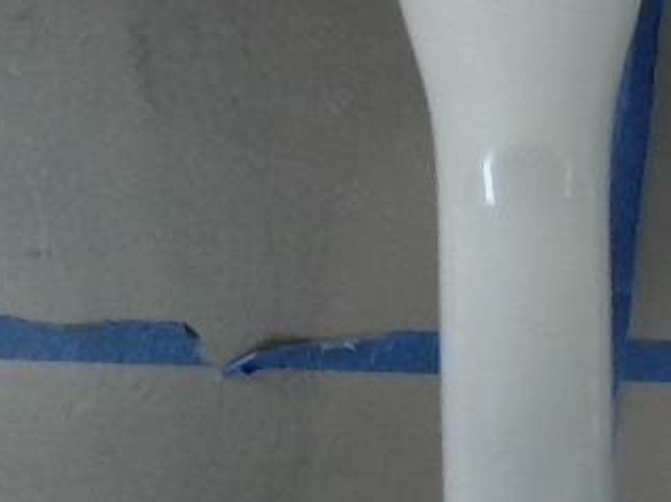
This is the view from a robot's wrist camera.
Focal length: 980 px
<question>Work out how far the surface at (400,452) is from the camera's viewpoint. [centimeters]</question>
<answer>I'd estimate 21.1 cm.</answer>
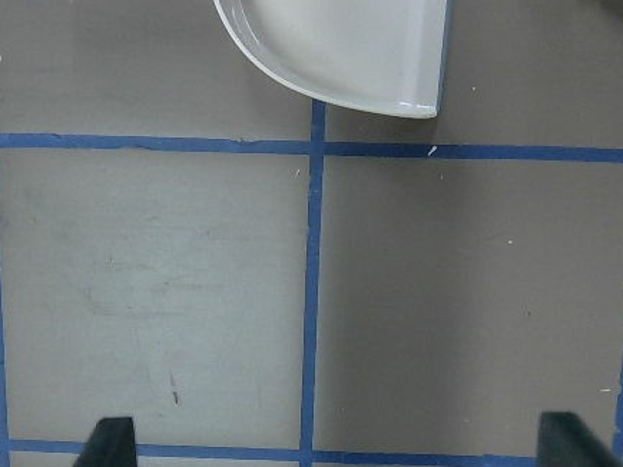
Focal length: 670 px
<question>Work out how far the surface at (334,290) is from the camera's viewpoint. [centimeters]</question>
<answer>I'd estimate 49.9 cm.</answer>
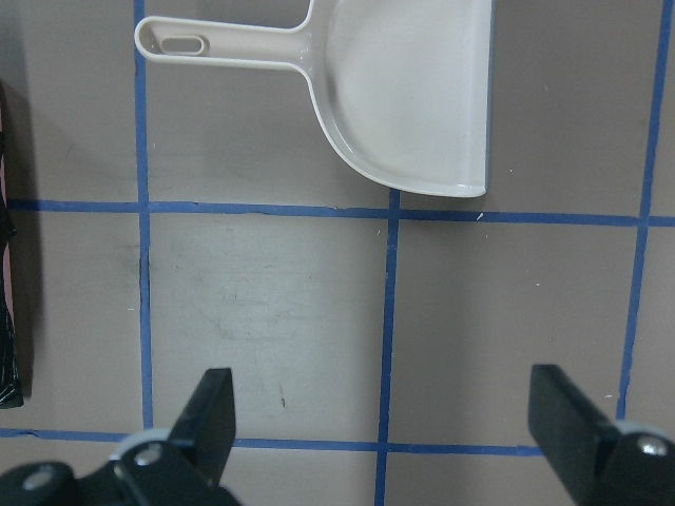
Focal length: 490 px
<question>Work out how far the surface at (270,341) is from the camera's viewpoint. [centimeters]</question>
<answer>I'd estimate 48.9 cm.</answer>
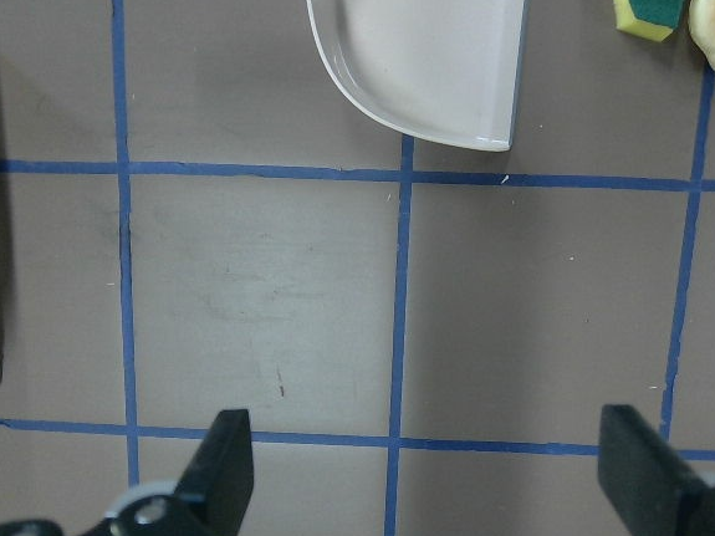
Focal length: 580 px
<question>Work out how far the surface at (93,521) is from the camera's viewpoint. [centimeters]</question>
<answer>I'd estimate 55.6 cm.</answer>
